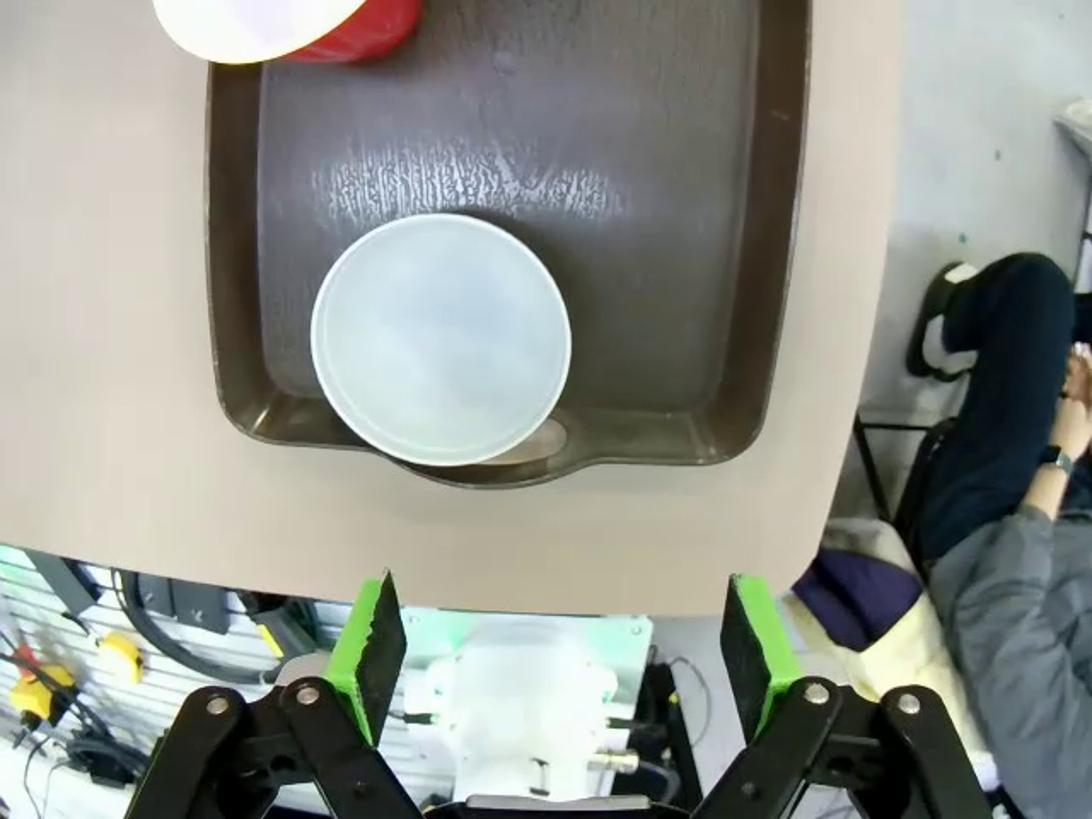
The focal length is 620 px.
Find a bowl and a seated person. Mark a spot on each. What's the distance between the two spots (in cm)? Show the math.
Bowl: pixel (441, 338), depth: about 30.0 cm
Seated person: pixel (1007, 495), depth: about 75.0 cm
Difference in the image plane: about 76.4 cm
Depth difference = 75.0 - 30.0 = 45.0 cm
Straight-line distance = sqrt(difference in the image plane^2 + depth difference^2) = sqrt(76.4^2 + 45.0^2) = 88.7 cm
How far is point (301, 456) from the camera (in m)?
0.340
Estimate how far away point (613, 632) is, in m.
0.550
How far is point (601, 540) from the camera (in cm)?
36.2
